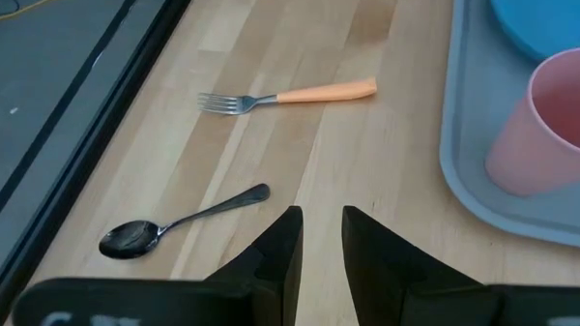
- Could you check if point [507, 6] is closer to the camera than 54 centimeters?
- Yes.
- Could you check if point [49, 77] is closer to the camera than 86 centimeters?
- No.
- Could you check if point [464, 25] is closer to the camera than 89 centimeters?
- Yes.
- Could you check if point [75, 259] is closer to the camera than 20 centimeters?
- No.
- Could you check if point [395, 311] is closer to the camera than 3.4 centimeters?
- No.
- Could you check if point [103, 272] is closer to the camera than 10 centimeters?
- No.
